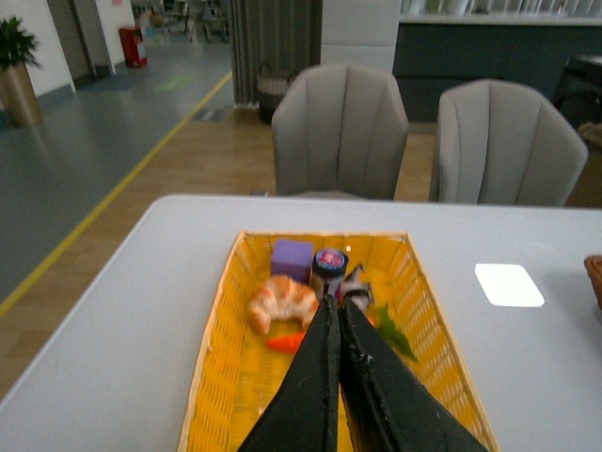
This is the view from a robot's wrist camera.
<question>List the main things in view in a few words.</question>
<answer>Table, yellow bin of toys, grey chairs, potted plant, white square, black gripper</answer>
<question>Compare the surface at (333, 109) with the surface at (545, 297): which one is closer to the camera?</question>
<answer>The surface at (545, 297).</answer>
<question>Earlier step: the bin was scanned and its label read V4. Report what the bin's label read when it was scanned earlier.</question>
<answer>The bin's label read V4.</answer>
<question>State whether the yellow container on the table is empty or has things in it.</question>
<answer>The yellow container has several things in it.</answer>
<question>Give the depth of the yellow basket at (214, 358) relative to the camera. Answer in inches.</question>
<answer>Approx. 16.5 in.</answer>
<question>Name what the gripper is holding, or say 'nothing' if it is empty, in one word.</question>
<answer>Nothing</answer>
